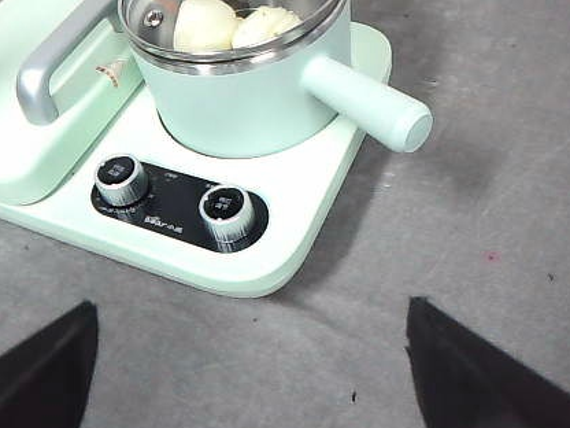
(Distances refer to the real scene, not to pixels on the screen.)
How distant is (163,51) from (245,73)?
51mm

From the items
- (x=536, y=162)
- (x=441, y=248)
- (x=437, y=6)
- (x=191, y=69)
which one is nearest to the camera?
(x=191, y=69)

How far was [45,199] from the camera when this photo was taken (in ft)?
1.419

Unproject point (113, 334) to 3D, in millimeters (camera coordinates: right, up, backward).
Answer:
(-118, -82, -426)

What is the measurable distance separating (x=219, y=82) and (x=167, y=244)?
10.9cm

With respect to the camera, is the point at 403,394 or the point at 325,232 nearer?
the point at 403,394

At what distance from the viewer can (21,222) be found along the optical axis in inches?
17.82

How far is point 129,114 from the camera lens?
0.475 metres

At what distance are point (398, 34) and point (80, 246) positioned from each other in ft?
1.118

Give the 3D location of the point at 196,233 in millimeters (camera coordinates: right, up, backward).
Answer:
(-57, -13, -396)

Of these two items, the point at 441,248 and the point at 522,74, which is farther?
the point at 522,74

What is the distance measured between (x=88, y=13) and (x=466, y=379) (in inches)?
16.91

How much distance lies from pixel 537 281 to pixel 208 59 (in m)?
0.250

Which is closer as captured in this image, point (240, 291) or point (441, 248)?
point (240, 291)

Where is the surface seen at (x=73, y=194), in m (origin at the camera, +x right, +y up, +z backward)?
(-0.150, 0.014, -0.432)

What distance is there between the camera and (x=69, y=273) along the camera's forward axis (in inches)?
18.15

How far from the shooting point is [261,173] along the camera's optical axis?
1.387 ft

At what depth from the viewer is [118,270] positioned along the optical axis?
17.98 inches

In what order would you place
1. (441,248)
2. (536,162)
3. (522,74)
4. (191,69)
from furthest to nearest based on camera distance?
1. (522,74)
2. (536,162)
3. (441,248)
4. (191,69)

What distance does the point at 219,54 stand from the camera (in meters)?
0.359

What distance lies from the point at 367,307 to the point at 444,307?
48 millimetres

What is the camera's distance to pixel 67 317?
0.112m

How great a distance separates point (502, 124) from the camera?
0.489m
